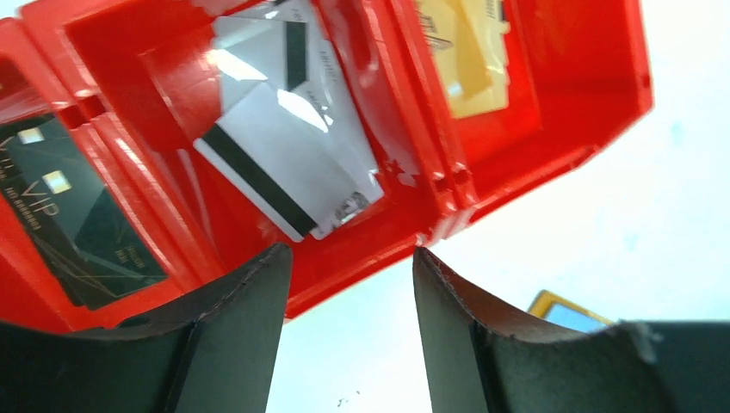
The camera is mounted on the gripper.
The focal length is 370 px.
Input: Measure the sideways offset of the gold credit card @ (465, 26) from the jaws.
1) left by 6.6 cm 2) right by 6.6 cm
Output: 2
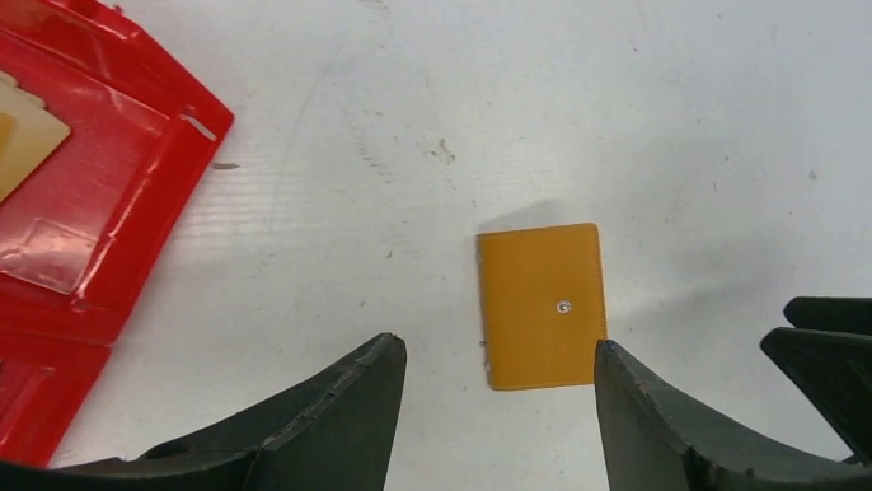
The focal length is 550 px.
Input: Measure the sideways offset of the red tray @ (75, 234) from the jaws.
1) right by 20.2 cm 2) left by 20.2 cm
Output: 2
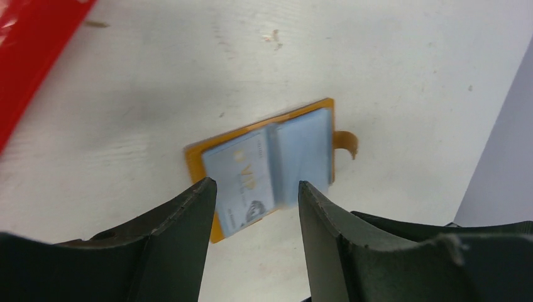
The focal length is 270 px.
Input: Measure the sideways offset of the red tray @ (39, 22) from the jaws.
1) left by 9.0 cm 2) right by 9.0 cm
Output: 1
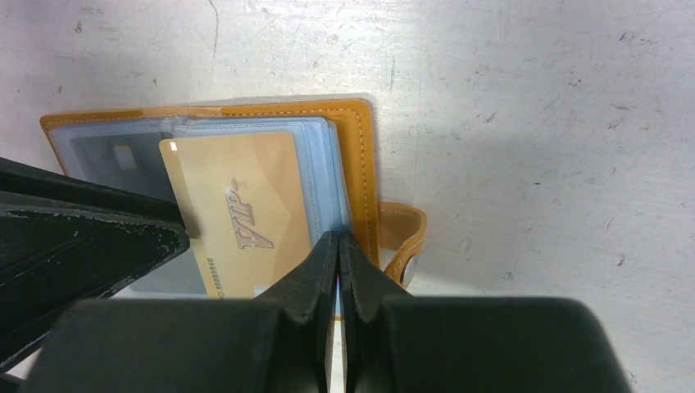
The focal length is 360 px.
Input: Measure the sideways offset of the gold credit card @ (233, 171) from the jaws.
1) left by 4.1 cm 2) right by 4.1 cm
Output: 1
